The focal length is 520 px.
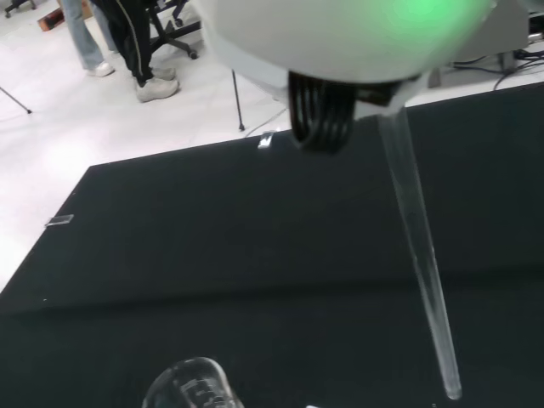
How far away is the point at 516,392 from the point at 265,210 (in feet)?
1.232

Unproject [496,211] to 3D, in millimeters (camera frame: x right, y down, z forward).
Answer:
(246, 7, 580)

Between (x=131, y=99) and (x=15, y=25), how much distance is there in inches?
129.51

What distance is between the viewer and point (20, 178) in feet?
9.128

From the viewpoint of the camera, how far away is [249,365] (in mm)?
518

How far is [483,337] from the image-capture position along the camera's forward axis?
0.469 m

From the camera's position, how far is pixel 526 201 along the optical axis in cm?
57.8

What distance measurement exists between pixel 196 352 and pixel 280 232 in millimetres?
185

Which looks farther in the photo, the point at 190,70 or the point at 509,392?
the point at 190,70

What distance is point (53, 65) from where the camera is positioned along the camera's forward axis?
4.158m

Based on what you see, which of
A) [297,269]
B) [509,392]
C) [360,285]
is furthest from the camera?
[297,269]

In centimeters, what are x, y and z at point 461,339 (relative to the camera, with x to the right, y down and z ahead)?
(16.9, 12.2, 47.3)

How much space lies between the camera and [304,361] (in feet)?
1.651

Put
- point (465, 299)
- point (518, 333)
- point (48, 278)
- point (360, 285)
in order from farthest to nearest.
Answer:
point (48, 278) > point (360, 285) > point (465, 299) > point (518, 333)

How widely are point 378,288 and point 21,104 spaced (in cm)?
359.3

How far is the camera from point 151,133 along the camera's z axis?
2.740m

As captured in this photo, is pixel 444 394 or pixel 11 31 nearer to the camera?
pixel 444 394

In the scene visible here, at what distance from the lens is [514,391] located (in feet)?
1.394

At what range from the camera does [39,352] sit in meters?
0.619

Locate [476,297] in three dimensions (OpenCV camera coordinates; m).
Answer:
(0.194, 0.089, 0.503)

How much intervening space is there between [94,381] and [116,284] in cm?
14.3

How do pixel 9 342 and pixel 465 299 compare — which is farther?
pixel 9 342

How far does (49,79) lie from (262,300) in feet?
12.724
